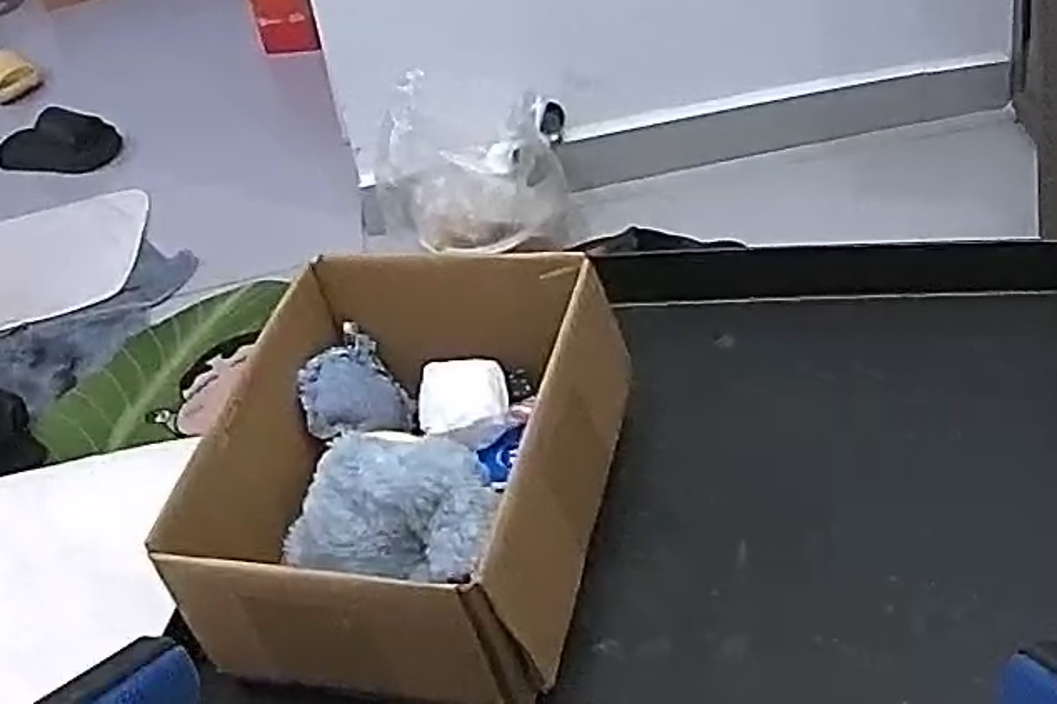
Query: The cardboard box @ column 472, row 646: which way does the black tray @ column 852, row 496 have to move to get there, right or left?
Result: Left.
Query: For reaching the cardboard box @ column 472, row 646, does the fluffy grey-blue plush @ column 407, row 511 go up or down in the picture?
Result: Down.
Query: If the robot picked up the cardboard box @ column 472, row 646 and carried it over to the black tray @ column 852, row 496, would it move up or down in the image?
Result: Up.
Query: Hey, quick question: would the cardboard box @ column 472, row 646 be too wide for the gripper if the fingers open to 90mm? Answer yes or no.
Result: Yes.
